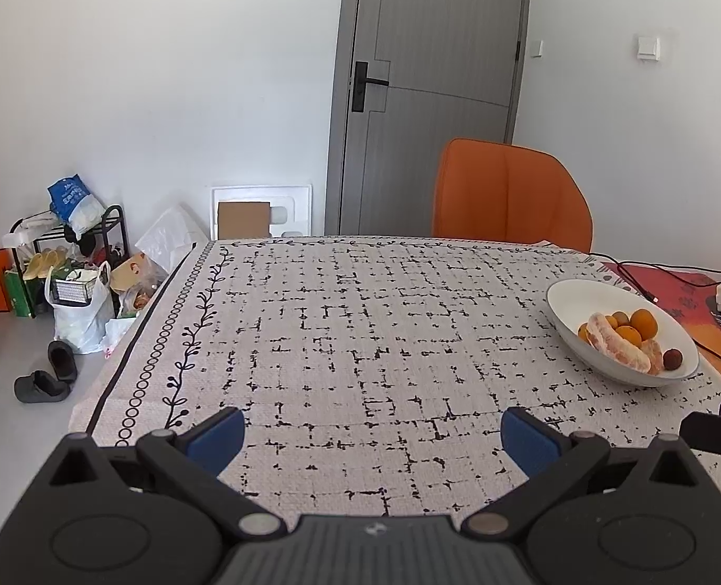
Calculate the distance from the tablecloth located at (358, 324) to point (128, 444). No need to be exact. Answer: 24 centimetres
delta depth point (95, 62) vs the tablecloth located at (358, 324)? No need to be exact. Answer: 87 centimetres
Could you estimate how far point (453, 252) is from the camera? No need to be exact. Answer: 60 centimetres
Between point (277, 196) and point (453, 252), how far is it? No need to be exact. Answer: 131 centimetres
From point (247, 342), how far is point (108, 385)? No need to be exact. Answer: 14 centimetres
Figure out whether point (247, 342) or point (277, 196) is nearer the camera. Answer: Point (247, 342)
